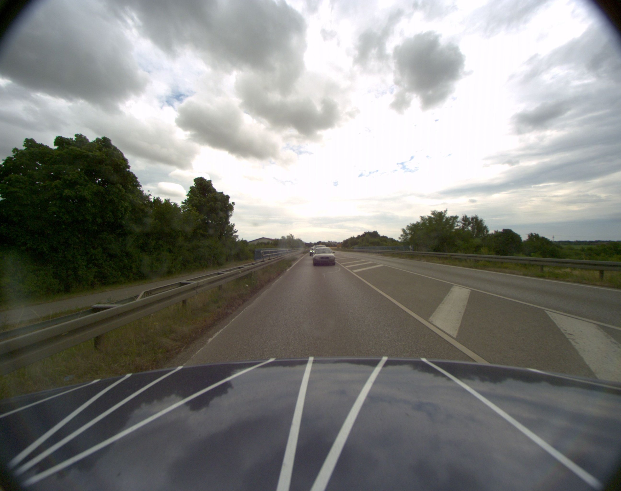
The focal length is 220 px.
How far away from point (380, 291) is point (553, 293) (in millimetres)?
5037

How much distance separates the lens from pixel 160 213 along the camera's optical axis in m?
13.3

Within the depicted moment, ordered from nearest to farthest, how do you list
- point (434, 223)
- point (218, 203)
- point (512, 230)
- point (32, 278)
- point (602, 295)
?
point (602, 295)
point (32, 278)
point (218, 203)
point (434, 223)
point (512, 230)

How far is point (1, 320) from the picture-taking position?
20.7 ft

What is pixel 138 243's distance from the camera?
39.6ft

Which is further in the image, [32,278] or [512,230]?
[512,230]

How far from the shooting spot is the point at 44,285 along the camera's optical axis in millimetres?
8760

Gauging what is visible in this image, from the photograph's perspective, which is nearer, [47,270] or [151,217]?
[47,270]

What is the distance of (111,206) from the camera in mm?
10290

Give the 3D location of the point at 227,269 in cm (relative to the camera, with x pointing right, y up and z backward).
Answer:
(-620, -156, -1596)

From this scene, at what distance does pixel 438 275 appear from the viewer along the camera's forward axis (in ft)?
36.1

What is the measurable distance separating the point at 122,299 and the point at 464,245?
2333cm

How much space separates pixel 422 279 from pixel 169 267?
1383 centimetres

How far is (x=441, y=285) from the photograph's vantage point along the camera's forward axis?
8.26m

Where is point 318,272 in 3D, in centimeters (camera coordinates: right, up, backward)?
(40, -152, -1357)

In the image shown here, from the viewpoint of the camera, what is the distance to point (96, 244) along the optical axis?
10.5 m

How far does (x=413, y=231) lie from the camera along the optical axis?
25.5 meters

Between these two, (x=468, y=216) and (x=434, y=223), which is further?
(x=468, y=216)

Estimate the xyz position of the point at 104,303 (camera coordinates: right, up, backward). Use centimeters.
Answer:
(-733, -195, -771)

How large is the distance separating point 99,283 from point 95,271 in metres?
1.80

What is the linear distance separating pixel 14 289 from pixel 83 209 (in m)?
3.61

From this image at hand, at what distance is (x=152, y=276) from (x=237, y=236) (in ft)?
32.2

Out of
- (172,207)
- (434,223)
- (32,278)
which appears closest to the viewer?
(32,278)
